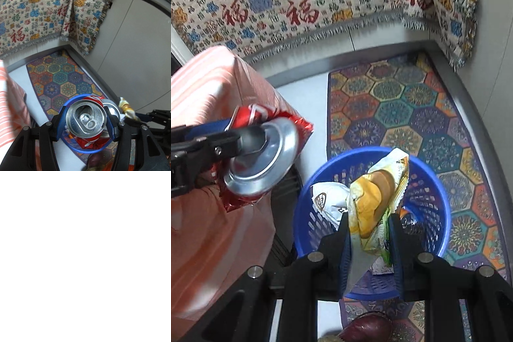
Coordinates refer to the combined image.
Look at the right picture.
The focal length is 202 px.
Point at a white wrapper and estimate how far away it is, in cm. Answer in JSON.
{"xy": [331, 201], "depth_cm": 14.6}
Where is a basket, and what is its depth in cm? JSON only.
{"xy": [311, 220], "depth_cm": 35.9}
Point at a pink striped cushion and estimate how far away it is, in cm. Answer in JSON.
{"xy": [209, 93], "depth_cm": 20.4}
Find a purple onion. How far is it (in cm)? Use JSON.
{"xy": [367, 328], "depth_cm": 38.3}
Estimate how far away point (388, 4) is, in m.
0.568
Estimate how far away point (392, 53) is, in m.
0.821
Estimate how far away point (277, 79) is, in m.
0.850
